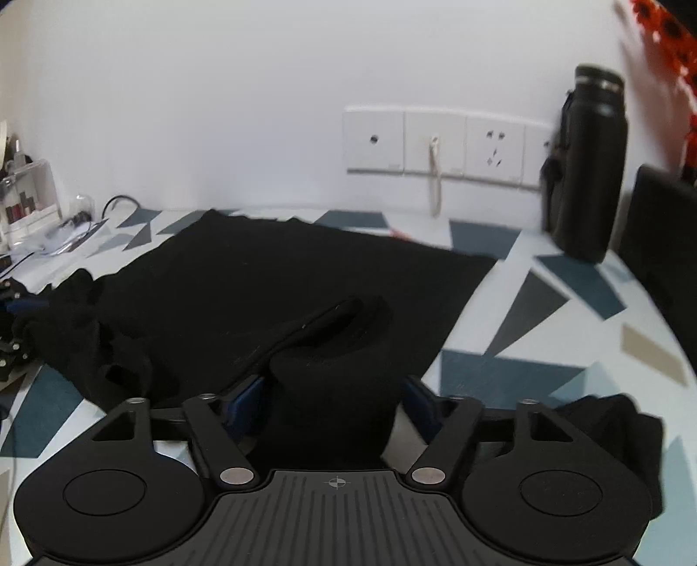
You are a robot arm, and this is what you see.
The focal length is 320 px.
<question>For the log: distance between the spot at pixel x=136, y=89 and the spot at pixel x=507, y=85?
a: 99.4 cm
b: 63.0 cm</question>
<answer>b</answer>
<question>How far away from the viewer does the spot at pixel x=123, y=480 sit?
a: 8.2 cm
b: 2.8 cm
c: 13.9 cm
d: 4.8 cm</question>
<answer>d</answer>
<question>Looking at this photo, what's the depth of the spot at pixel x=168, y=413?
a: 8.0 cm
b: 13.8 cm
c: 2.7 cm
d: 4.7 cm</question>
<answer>a</answer>
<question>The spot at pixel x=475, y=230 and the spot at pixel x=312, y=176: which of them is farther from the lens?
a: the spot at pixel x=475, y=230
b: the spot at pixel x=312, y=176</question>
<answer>b</answer>
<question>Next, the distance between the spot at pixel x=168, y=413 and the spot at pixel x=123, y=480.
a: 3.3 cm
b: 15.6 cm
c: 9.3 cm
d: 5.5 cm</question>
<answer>a</answer>
